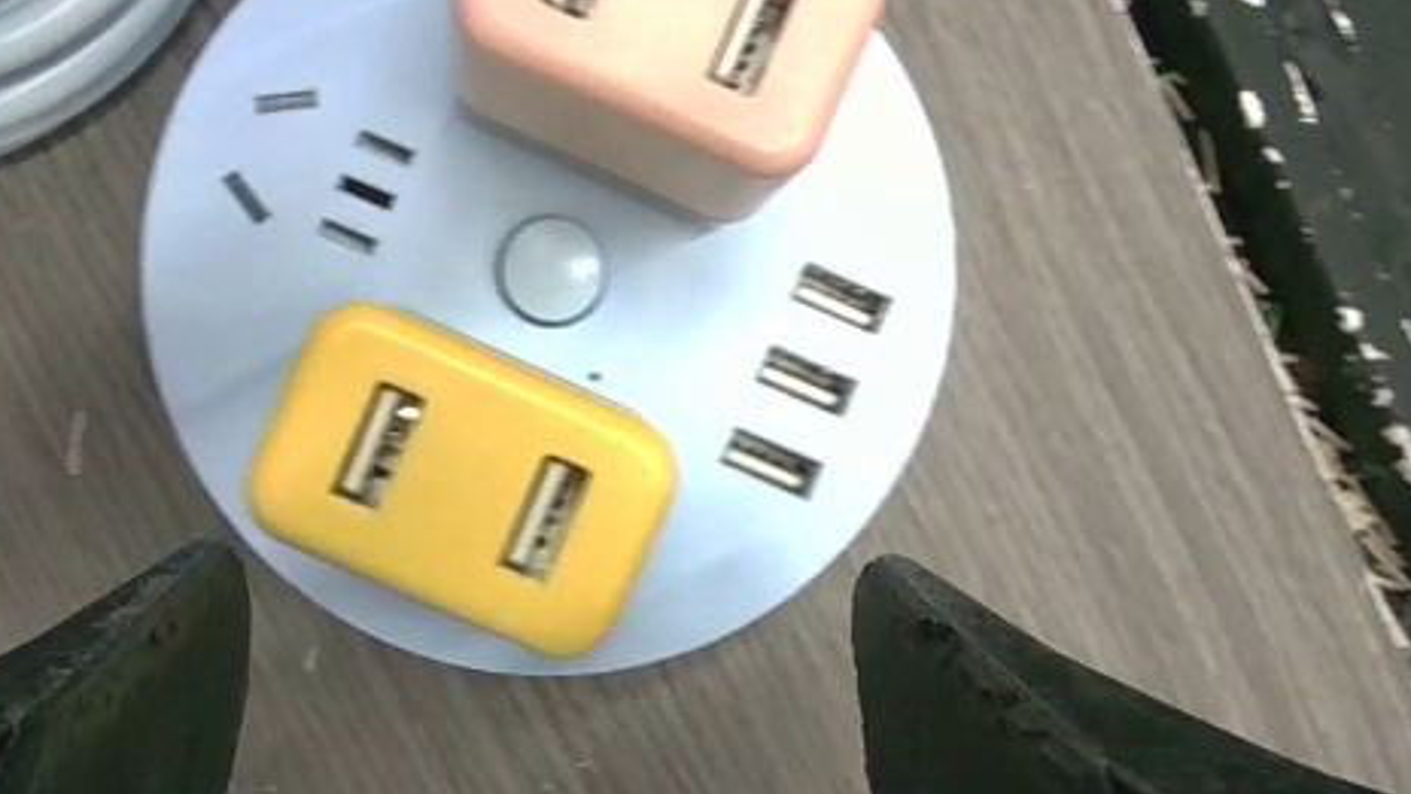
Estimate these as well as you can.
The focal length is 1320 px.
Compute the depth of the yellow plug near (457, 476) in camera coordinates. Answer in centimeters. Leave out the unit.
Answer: 13.0
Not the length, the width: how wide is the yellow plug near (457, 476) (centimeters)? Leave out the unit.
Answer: 2.6
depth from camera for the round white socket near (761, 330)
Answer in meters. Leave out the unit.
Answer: 0.175
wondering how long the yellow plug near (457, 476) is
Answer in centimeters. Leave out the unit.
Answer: 3.9
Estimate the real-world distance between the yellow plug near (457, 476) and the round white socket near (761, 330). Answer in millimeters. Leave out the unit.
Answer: 61
